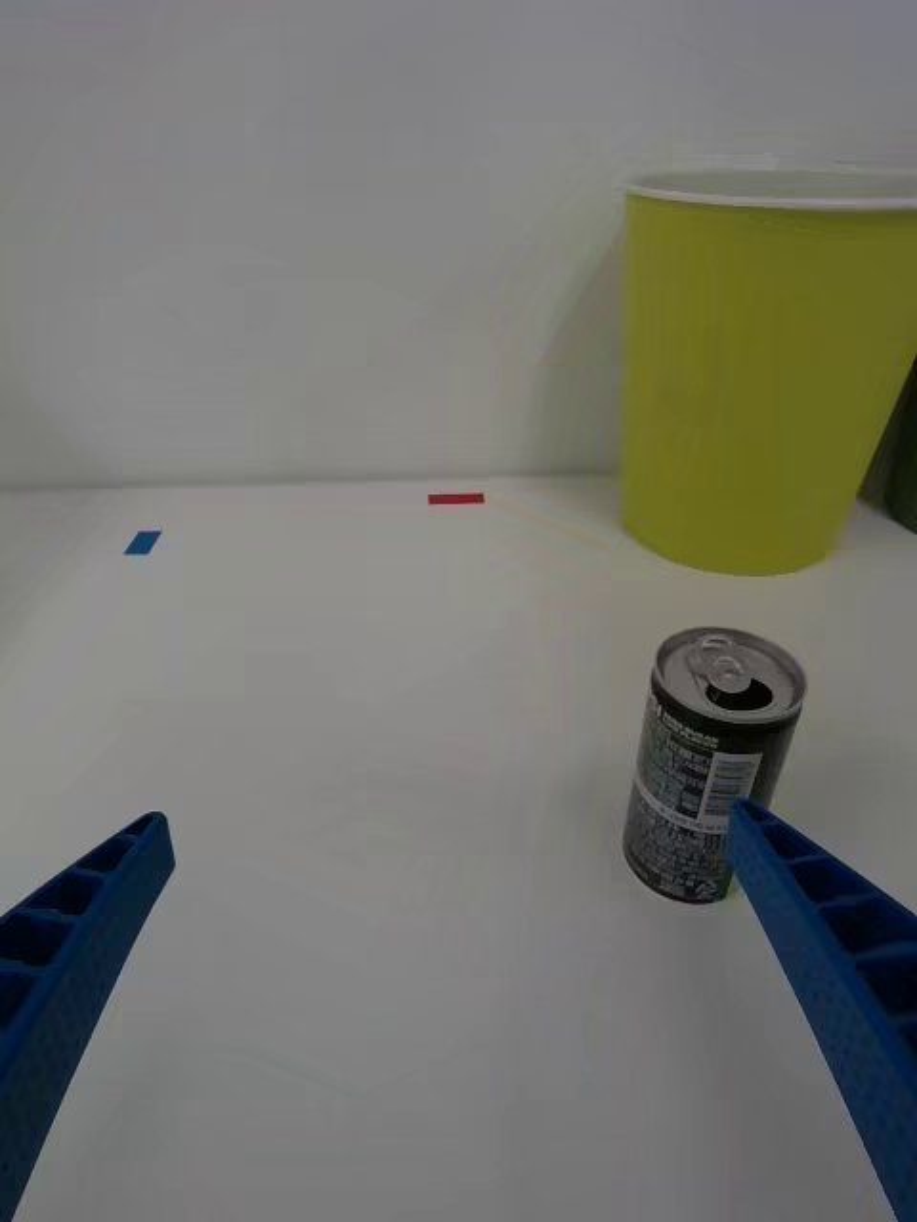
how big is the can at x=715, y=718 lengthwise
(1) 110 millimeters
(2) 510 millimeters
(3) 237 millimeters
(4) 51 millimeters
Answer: (1) 110 millimeters
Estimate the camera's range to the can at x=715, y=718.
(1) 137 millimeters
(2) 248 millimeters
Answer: (2) 248 millimeters
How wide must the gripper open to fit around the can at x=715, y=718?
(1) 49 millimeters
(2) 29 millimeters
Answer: (1) 49 millimeters
